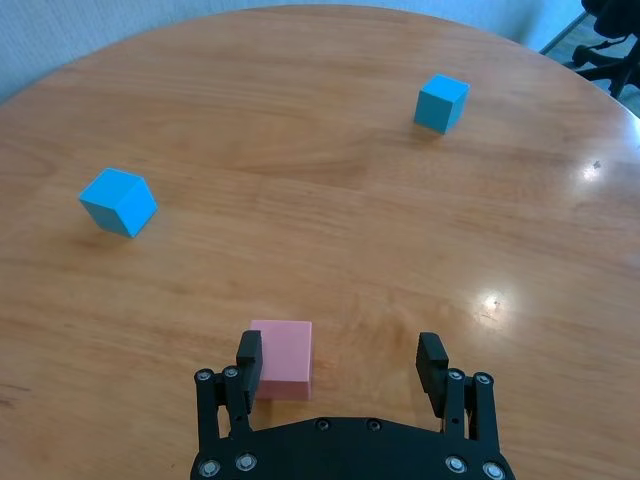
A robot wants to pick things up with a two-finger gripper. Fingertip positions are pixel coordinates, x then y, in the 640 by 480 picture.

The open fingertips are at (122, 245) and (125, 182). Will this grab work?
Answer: Yes

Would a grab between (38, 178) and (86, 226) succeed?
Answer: No

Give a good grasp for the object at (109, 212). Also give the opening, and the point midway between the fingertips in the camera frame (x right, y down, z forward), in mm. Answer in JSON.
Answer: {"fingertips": [[105, 245], [168, 191]], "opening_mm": 57, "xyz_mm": [-122, -18, 269]}

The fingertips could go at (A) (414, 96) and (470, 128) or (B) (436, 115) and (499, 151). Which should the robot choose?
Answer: A

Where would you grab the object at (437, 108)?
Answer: [[412, 101], [468, 123]]

